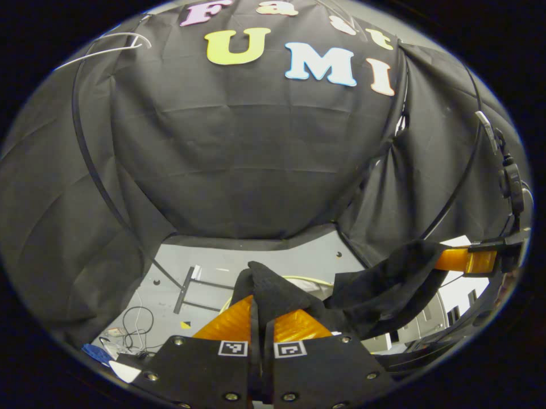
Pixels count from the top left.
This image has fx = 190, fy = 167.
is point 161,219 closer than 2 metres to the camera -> yes
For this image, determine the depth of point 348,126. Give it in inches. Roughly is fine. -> The distance from the camera to point 348,126 is 33 inches.
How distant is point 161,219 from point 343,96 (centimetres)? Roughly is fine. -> The straight-line distance between point 343,96 and point 161,219 is 136 centimetres.
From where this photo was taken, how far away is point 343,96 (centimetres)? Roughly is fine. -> From the lens, point 343,96 is about 72 centimetres away.
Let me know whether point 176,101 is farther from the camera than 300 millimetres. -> yes
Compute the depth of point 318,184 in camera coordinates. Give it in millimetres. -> Point 318,184 is at a depth of 1040 millimetres.
